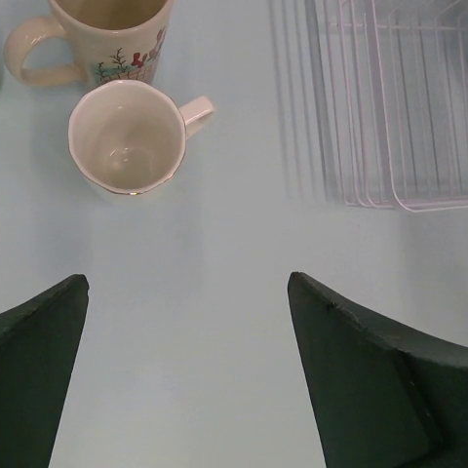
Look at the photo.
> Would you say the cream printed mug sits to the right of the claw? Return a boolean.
False
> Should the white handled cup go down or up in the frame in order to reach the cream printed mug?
Up
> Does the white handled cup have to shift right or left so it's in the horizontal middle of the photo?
Right
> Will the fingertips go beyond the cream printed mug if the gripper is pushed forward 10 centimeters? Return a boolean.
False
